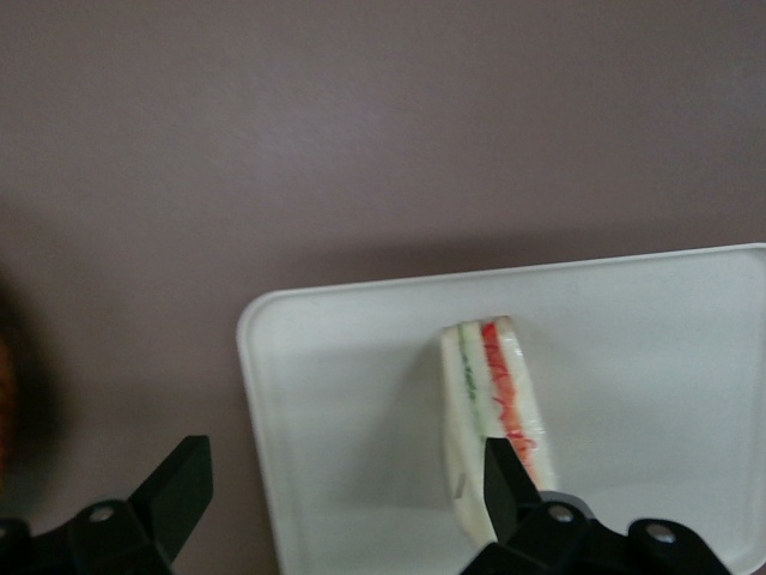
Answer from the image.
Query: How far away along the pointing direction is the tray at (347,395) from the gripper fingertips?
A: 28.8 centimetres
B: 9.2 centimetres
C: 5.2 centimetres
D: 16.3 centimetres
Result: D
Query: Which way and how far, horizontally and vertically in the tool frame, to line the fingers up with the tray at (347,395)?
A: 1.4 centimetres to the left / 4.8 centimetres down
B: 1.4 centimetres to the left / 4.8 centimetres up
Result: A
